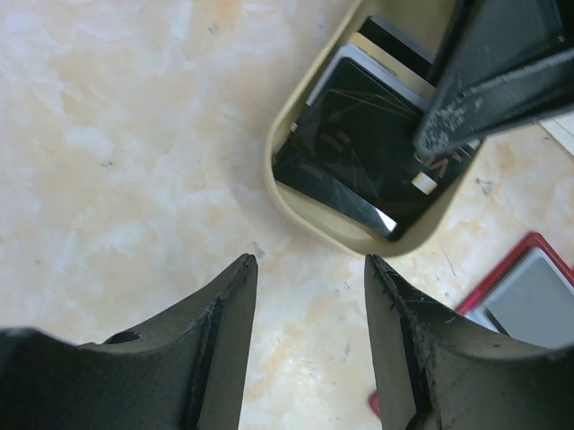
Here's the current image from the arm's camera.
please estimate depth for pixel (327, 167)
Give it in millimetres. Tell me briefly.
213 millimetres or so.

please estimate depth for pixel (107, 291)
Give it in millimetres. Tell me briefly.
219 millimetres or so.

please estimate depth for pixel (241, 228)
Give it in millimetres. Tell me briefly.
229 millimetres or so.

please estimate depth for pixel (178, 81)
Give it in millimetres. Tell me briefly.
228 millimetres or so.

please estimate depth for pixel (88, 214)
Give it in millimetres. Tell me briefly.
220 millimetres or so.

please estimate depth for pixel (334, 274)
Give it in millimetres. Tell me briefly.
234 millimetres or so.

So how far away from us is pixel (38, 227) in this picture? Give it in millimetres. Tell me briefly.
The depth is 217 millimetres.

